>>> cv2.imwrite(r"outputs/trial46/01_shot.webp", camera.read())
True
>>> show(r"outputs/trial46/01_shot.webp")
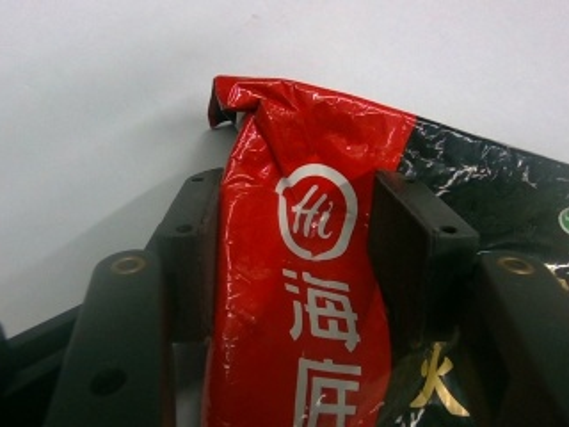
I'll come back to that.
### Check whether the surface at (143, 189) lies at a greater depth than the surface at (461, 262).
Yes

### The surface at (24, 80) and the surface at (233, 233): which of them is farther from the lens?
That would be the surface at (24, 80).

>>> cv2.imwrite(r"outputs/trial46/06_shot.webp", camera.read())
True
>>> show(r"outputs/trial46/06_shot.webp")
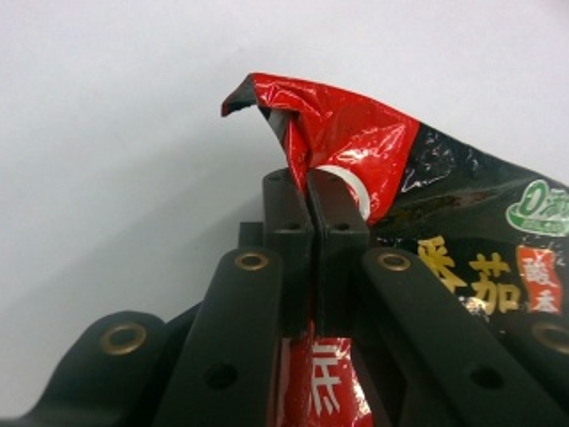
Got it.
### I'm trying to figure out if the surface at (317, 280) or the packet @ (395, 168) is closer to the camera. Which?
It's the surface at (317, 280).

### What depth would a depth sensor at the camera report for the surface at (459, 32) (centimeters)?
22.1 centimetres, roughly.

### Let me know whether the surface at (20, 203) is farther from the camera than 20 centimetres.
No

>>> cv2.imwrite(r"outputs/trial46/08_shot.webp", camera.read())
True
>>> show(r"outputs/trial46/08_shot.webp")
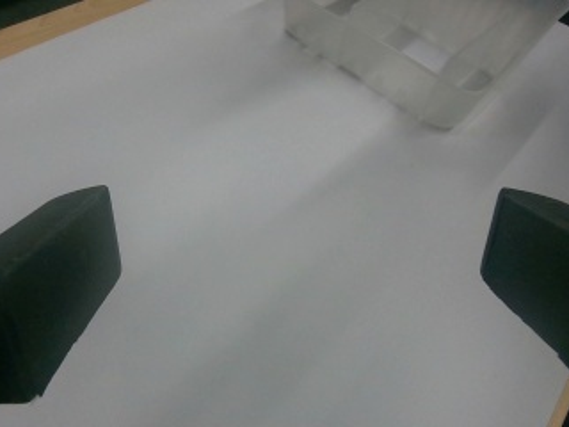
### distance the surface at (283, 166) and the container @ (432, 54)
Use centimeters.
That's roughly 24.1 centimetres.

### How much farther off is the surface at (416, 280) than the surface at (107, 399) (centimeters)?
That's about 6.5 centimetres.

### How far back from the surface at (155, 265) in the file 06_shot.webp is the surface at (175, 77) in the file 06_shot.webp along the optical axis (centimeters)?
The surface at (175, 77) in the file 06_shot.webp is 2.5 centimetres farther back.

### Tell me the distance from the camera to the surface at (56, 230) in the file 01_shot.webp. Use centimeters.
9.6 centimetres, roughly.

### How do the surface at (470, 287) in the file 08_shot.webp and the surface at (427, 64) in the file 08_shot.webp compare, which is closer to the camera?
The surface at (470, 287) in the file 08_shot.webp is nearer.

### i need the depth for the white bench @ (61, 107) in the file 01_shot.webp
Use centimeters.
Its depth is about 10.5 centimetres.

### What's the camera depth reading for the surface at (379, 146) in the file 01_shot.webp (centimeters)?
9.1 centimetres, roughly.

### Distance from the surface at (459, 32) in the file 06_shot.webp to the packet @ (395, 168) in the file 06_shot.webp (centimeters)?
That's roughly 14.1 centimetres.

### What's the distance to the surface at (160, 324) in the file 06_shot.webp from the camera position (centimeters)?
6.2 centimetres, roughly.

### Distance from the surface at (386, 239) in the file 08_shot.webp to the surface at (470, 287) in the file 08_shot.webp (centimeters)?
That's roughly 6.7 centimetres.

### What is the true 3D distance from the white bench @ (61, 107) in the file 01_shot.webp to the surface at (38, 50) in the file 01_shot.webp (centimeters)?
It comes to 1.9 centimetres.

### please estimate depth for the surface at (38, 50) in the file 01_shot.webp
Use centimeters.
Depth: 10.7 centimetres.

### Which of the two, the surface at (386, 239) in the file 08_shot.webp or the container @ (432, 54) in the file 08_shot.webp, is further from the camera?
That would be the container @ (432, 54) in the file 08_shot.webp.

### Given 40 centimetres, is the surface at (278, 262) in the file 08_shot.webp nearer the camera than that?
Yes

